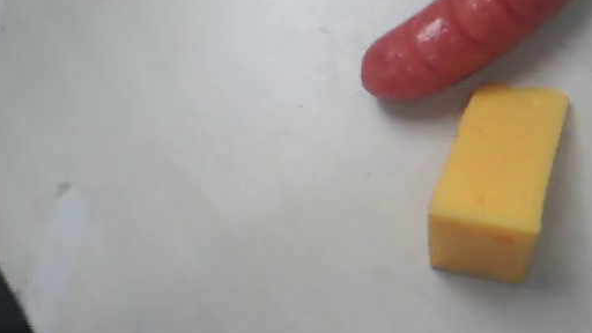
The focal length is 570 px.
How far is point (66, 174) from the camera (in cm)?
26.1
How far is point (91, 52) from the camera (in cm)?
26.3
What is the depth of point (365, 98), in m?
0.228
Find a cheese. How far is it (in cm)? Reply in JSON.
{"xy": [497, 178], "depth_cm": 17.4}
